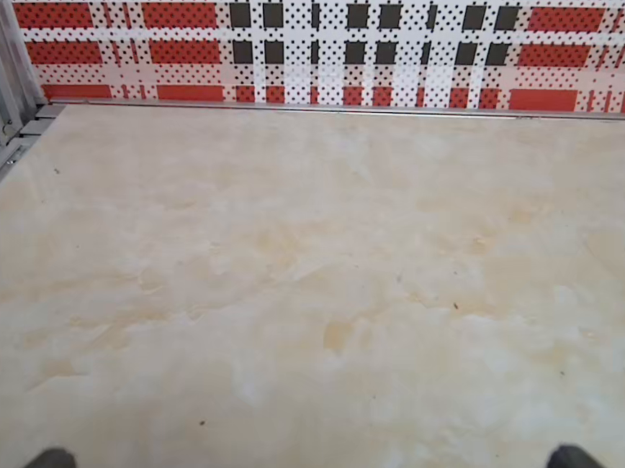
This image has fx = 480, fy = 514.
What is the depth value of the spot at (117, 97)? 49.1 centimetres
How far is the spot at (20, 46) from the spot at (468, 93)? 44.1 centimetres
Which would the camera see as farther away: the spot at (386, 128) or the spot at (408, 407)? the spot at (386, 128)
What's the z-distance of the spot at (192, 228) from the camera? 32.4 centimetres
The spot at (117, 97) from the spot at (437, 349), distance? 40.0 centimetres
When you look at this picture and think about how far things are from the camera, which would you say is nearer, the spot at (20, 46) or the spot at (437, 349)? the spot at (437, 349)
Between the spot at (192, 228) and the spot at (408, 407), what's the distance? 17.3 centimetres
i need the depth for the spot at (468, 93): 49.2 centimetres
